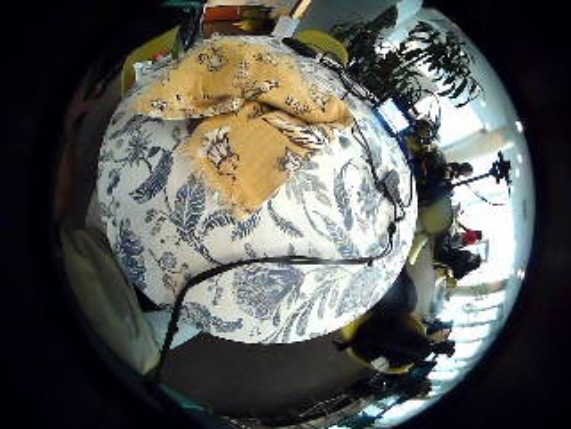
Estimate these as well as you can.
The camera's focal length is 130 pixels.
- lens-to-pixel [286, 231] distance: 16.5 centimetres
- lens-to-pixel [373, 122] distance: 33.0 centimetres
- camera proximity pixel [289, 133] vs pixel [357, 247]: pixel [289, 133]
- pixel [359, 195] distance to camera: 22.9 centimetres
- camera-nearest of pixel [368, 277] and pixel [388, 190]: pixel [368, 277]
